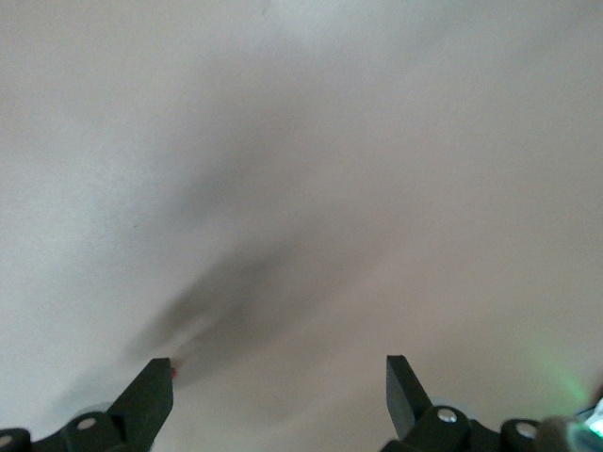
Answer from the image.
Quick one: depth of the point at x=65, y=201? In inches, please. 14.5
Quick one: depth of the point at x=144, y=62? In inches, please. 12.2
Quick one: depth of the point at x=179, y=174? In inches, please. 14.2
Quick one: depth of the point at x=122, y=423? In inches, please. 4.6
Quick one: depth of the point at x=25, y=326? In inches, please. 17.5
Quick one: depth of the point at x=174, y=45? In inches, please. 12.0
